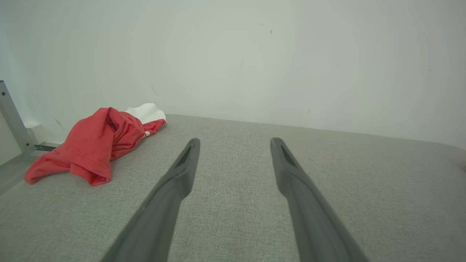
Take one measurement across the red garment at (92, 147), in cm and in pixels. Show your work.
True span ~ 8.6 cm
Opposite edges: (73, 126), (110, 167)
Apparent span = sqrt((110 - 73)**2 + (167 - 126)**2) = 55 px
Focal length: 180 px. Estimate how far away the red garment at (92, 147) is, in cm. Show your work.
Distance = focal length * true span / apparent span = 180 * 8.6 / 55 = 28.1 cm
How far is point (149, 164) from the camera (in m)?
0.298
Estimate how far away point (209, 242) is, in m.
0.198
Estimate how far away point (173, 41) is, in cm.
59.5
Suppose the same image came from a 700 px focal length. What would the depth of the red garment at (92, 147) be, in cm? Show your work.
Distance = focal length * true span / apparent span = 700 * 8.6 / 55 = 109.5 cm
